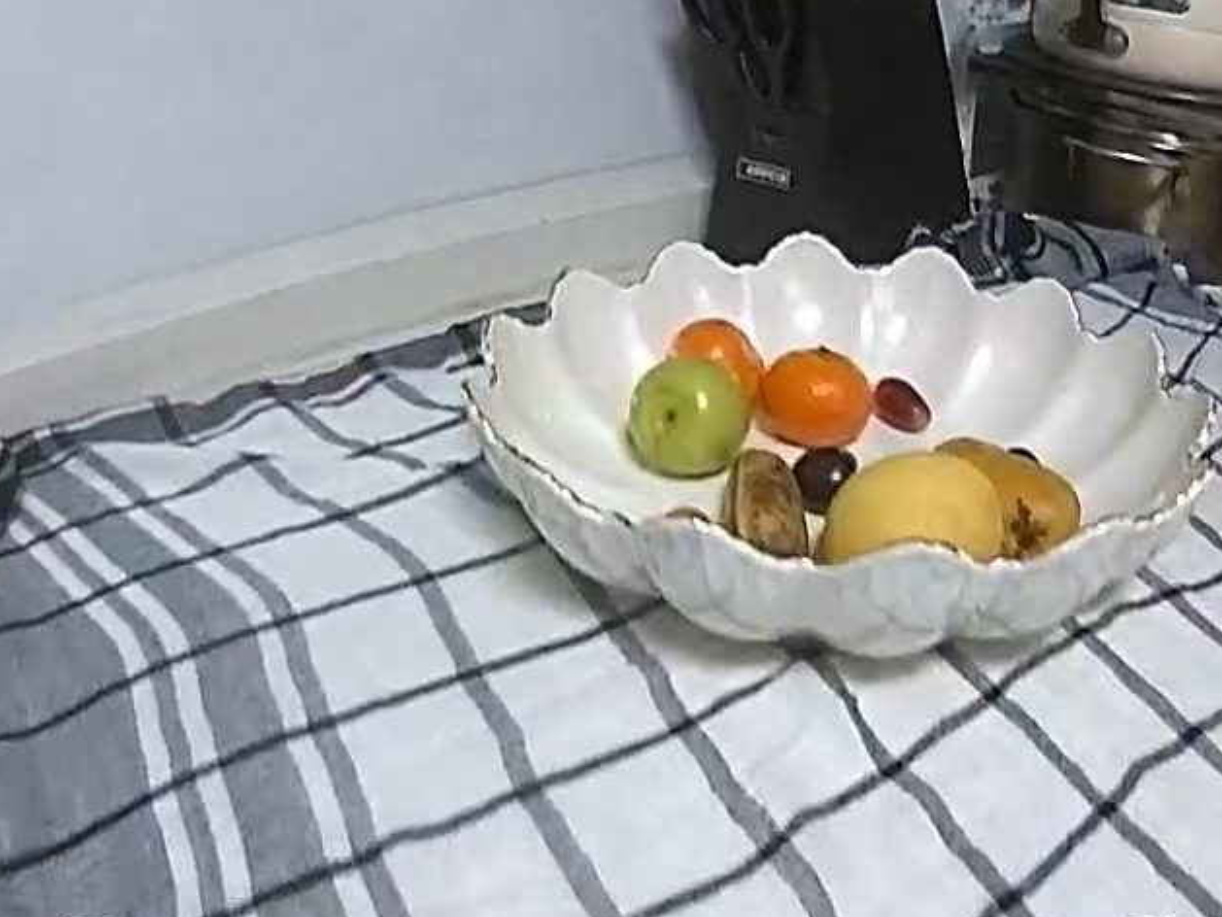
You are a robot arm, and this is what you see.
How about the green apple, does it exceed 2 cm across?
yes
depth from camera for the yellow round fruit @ (906, 494)
38.1 cm
Let me know the depth of the green apple.
46.7 cm
